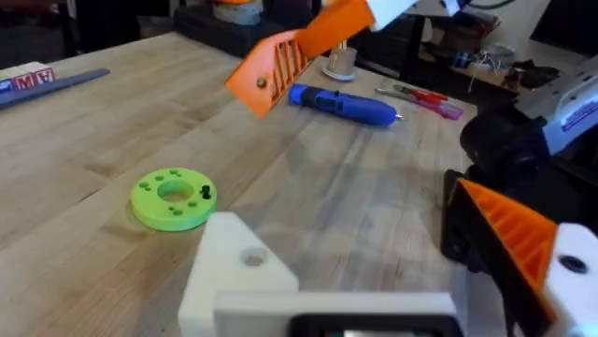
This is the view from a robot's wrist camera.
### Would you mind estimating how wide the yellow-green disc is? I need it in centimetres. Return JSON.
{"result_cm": 8.8}

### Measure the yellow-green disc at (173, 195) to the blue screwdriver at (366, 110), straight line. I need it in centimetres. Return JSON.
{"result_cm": 38.9}

